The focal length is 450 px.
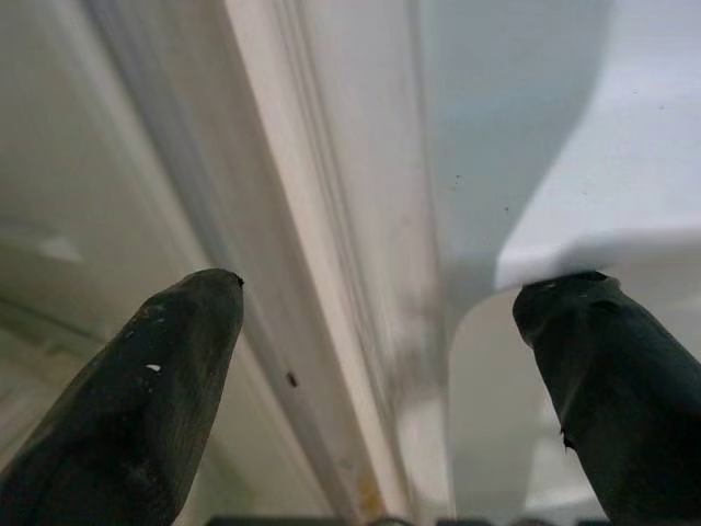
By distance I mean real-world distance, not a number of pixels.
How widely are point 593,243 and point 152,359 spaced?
0.251ft

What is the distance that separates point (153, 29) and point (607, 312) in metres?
0.157

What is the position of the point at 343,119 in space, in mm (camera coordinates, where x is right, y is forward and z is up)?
(-2, 73, 24)

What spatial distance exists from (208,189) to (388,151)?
0.130 meters

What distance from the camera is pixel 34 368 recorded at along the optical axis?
0.301m

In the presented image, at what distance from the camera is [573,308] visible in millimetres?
82

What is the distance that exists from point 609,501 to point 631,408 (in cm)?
1.7

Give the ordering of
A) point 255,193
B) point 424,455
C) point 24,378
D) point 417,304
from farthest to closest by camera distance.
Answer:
point 24,378 → point 255,193 → point 424,455 → point 417,304

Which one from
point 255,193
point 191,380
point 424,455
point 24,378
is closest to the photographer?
point 191,380

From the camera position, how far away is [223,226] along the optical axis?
0.199m

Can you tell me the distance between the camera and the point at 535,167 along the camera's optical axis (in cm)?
8.3

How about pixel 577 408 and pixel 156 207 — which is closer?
pixel 577 408

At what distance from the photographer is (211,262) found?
215mm

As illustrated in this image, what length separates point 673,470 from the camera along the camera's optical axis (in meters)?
0.061

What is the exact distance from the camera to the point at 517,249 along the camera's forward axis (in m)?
0.082

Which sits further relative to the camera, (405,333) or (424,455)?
(424,455)

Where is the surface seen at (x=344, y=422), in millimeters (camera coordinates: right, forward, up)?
(-6, 272, -96)

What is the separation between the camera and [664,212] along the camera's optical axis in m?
0.091

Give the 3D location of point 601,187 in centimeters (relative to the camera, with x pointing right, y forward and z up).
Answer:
(4.8, 8.6, 1.5)

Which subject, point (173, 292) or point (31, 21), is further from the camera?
point (31, 21)

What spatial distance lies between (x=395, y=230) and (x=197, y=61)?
0.108m

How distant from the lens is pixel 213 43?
14.2cm

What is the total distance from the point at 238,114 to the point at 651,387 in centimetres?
14.2
